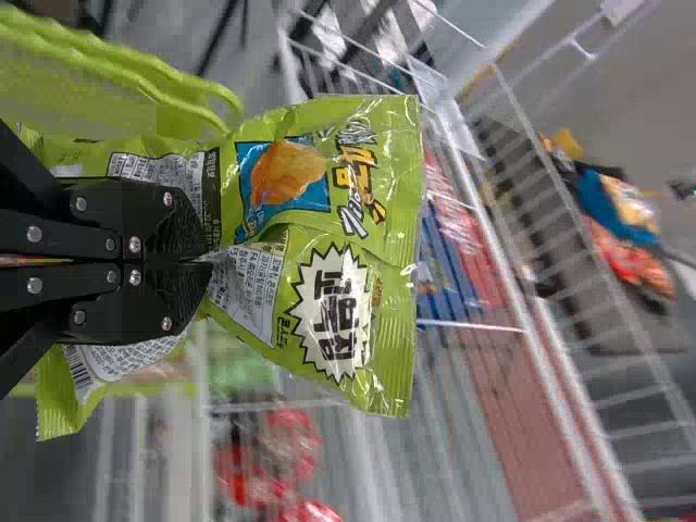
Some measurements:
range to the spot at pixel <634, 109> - 150.8 centimeters
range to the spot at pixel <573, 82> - 160.0 centimeters
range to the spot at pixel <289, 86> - 40.9 centimeters
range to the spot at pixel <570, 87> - 161.4 centimeters
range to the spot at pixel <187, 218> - 16.3 centimeters
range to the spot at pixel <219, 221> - 18.2 centimeters
